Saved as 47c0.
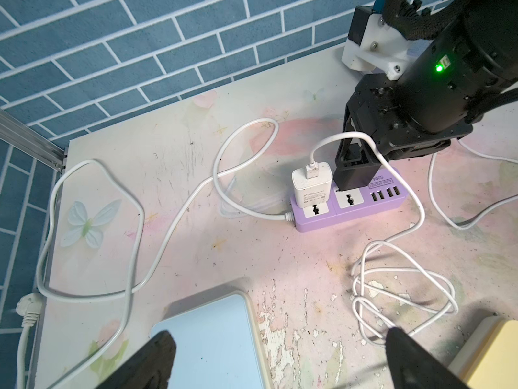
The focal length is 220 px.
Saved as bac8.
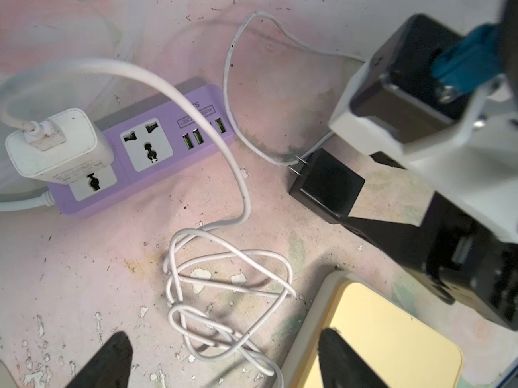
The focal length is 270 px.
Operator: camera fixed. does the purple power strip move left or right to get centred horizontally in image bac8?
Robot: right
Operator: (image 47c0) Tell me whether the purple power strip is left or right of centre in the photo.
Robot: right
